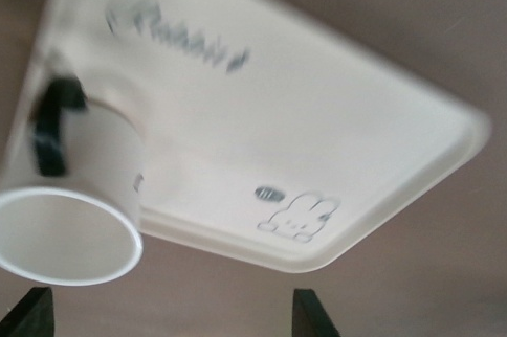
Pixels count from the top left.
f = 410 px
(1) which direction should the robot hand go, and how much, to face the tray near x=310, y=131 straight on
Solution: Right by 0.092m; up by 0.069m.
(2) Is the cup near x=85, y=184 at a distance of less than 0.046m from the tips of the gripper fingers?
Solution: Nope.
(3) How far is it, along the gripper's heading, from the fingertips to the tray near x=310, y=131?
Solution: 0.137m.
